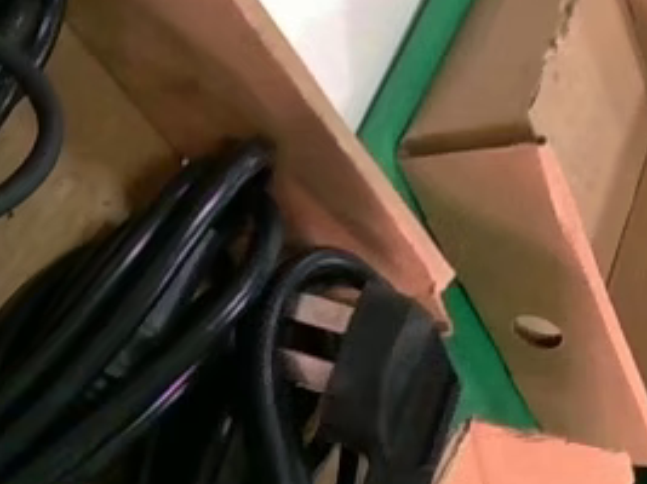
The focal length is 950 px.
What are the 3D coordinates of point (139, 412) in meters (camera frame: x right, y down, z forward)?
(-0.033, 0.031, 0.170)

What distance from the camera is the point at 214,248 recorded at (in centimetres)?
21.0

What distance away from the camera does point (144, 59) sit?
0.219m

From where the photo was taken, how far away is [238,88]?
0.214 meters

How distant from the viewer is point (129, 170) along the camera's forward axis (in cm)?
23.3

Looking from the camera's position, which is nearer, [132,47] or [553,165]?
[132,47]

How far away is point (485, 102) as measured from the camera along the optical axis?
0.309m

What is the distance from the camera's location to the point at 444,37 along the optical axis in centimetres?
36.0

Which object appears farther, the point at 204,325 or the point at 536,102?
the point at 536,102

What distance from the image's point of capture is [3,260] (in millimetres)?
205

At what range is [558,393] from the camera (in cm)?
36.0

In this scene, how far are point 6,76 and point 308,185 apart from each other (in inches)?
2.88

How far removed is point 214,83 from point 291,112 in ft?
0.061

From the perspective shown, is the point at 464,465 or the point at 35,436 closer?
the point at 35,436

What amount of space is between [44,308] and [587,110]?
1.076 ft

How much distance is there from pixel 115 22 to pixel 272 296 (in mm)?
71

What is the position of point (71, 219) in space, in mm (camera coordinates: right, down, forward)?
(-56, -5, 220)

